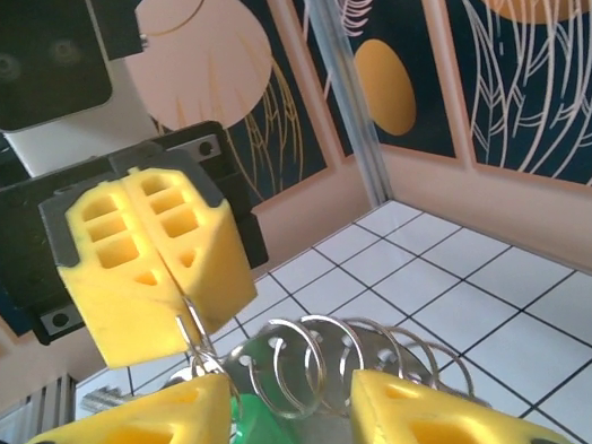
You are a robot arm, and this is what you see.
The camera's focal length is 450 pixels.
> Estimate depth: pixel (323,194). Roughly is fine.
It's about 94 centimetres away.
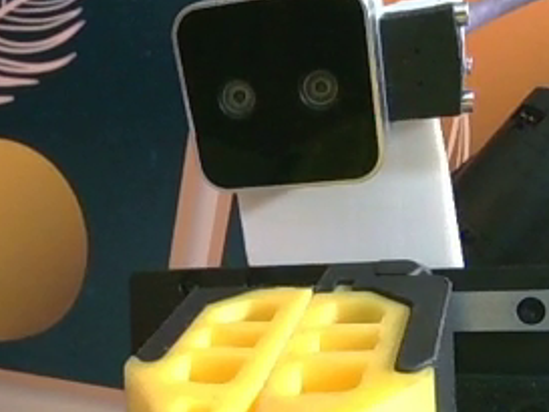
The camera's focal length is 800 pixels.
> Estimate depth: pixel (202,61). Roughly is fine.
It's about 17 centimetres away.
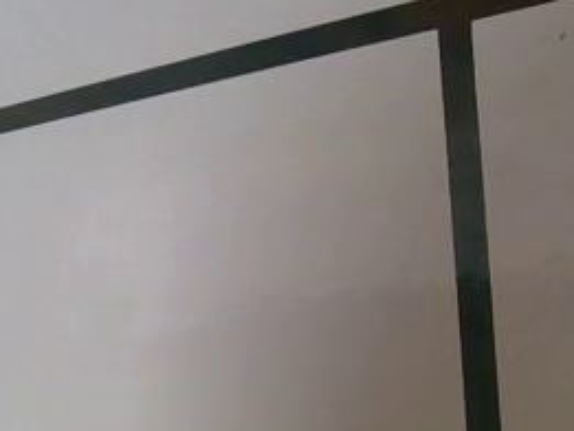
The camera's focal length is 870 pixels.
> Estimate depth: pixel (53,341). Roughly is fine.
It's about 13 centimetres away.
